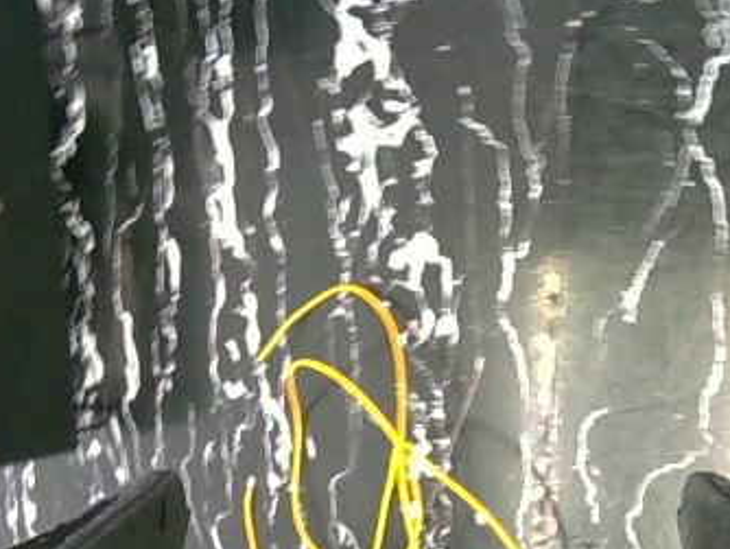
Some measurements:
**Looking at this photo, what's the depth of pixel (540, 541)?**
29.3 cm

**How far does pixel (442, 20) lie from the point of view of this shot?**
30.5 cm

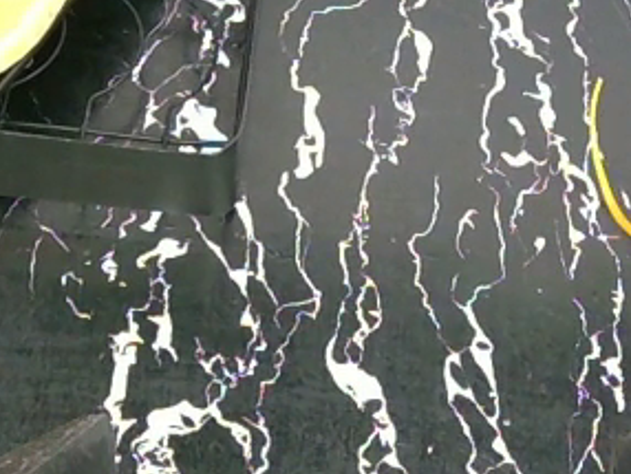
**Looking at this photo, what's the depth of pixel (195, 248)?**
39.4 cm

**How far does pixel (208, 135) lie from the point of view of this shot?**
42.0 cm

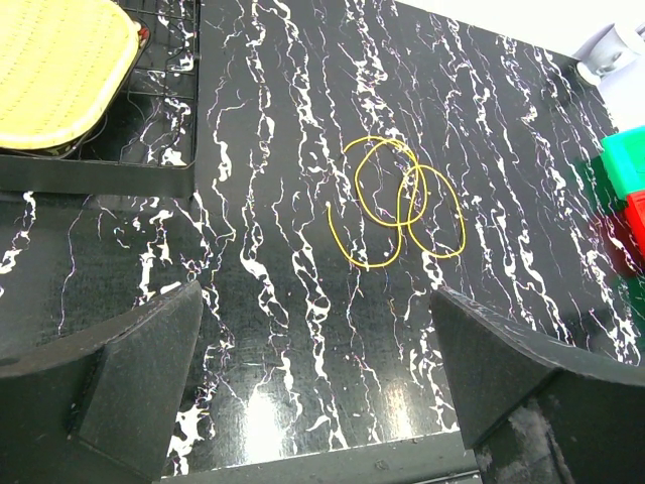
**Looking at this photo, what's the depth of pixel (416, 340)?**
42.9 cm

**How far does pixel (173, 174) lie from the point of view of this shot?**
34.6 cm

